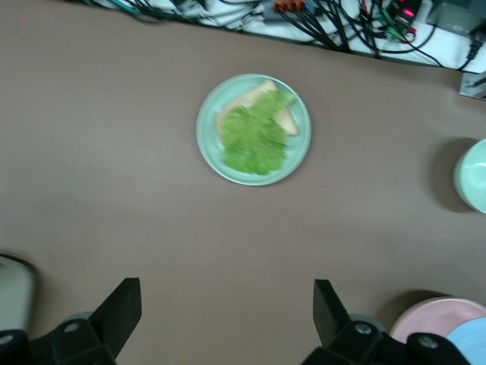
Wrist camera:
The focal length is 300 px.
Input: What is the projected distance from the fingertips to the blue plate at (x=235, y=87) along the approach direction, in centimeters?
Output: 37.2
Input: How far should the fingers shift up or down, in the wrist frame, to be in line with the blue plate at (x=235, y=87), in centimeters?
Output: 20.4 up
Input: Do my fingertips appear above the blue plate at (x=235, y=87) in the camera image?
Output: no
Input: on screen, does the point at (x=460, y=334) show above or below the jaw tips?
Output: below
